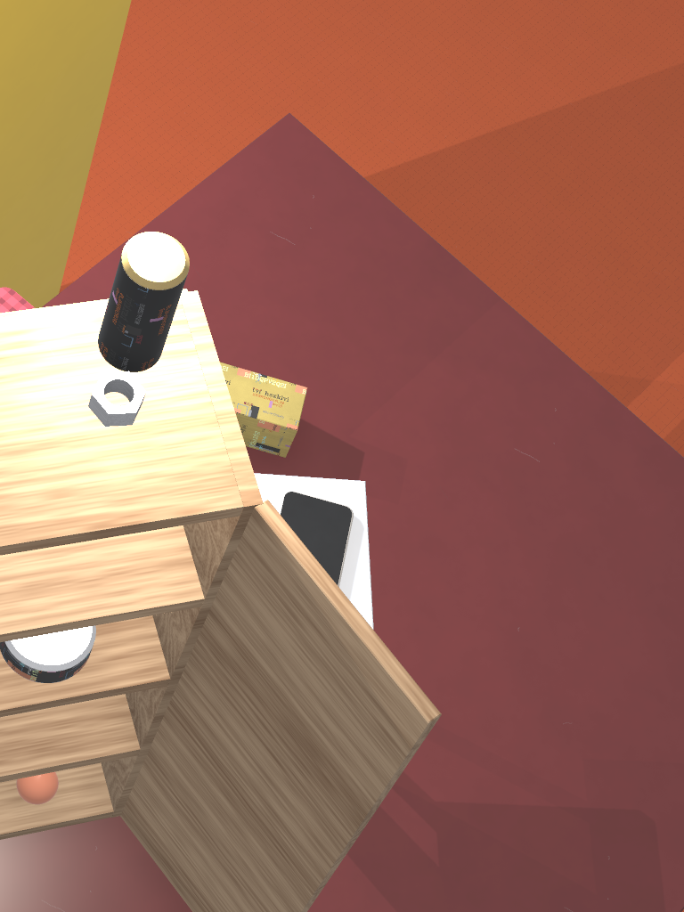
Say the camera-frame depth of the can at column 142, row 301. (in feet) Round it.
6
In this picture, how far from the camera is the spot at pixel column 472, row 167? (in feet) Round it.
13
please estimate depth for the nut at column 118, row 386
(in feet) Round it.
6
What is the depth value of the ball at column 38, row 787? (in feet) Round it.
8
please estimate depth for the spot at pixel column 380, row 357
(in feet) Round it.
10
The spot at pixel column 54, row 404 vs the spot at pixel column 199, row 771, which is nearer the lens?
spot at pixel column 54, row 404
